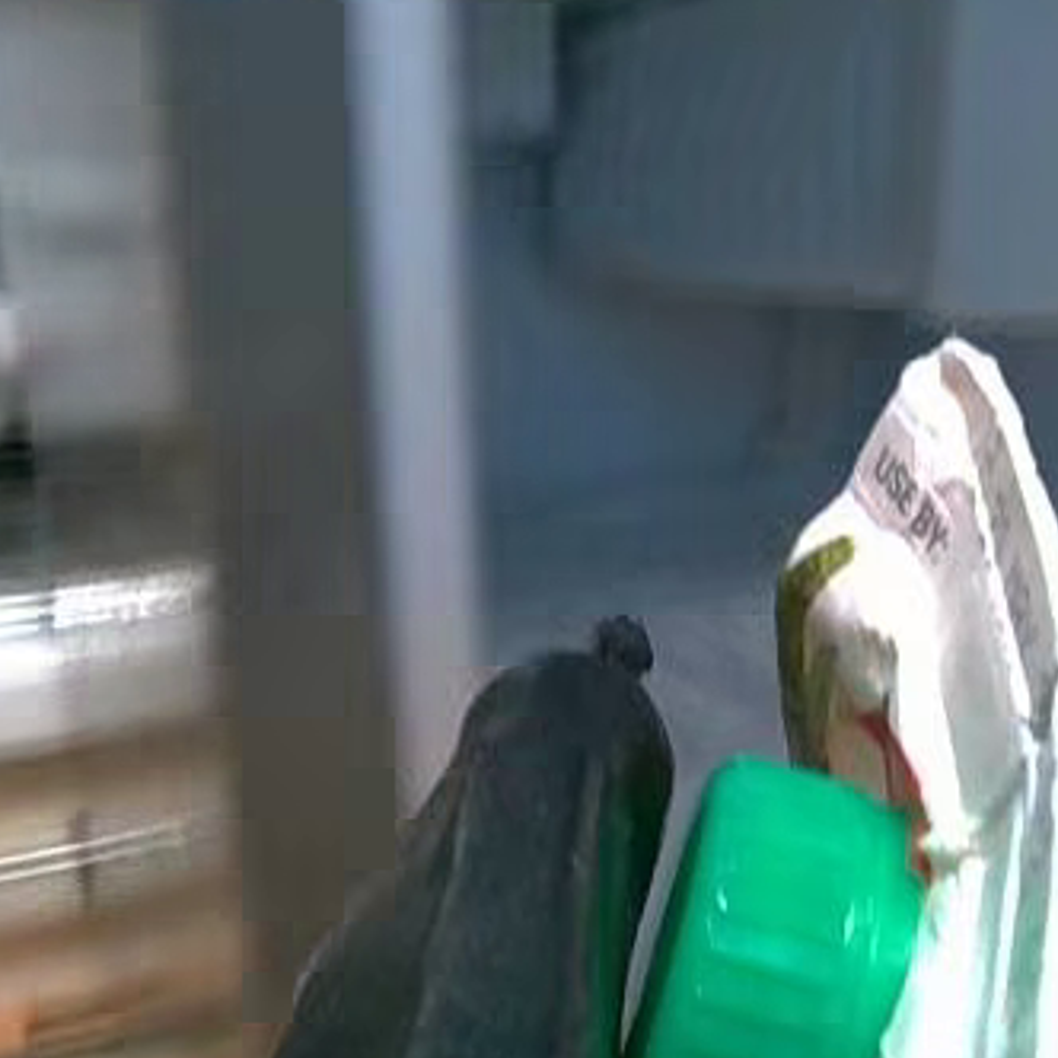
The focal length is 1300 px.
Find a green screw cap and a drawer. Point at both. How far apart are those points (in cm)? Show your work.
Green screw cap: pixel (906, 884), depth ≈ 7.7 cm
Drawer: pixel (970, 103), depth ≈ 31.8 cm
Difference in the image plane ≈ 14.9 cm
Depth difference = 31.8 − 7.7 = 24.1 cm
Straight-line distance = √(difference in the image plane² + depth difference²) = √(14.9² + 24.1²) = 28.3 cm
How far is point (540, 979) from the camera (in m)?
0.061
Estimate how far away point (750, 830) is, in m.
0.079
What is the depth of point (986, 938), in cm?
6.8
